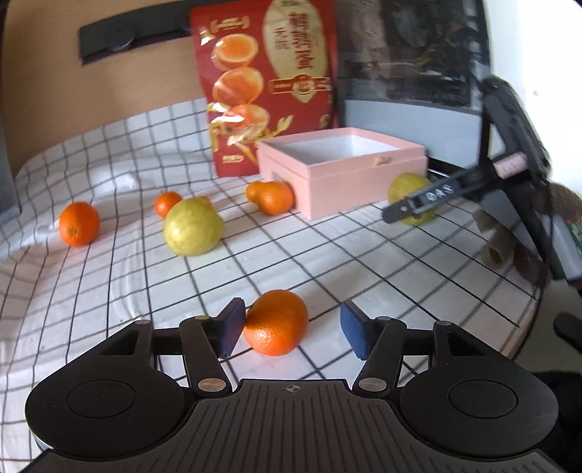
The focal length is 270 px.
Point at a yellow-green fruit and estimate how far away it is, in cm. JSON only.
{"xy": [192, 227], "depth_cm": 25.7}
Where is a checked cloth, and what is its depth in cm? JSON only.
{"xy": [327, 255], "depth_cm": 26.5}
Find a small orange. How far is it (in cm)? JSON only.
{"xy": [276, 322], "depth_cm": 14.5}
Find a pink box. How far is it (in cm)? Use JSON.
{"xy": [342, 175], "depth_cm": 31.1}
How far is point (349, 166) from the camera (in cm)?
31.1
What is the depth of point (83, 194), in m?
0.38
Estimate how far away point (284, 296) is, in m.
0.15
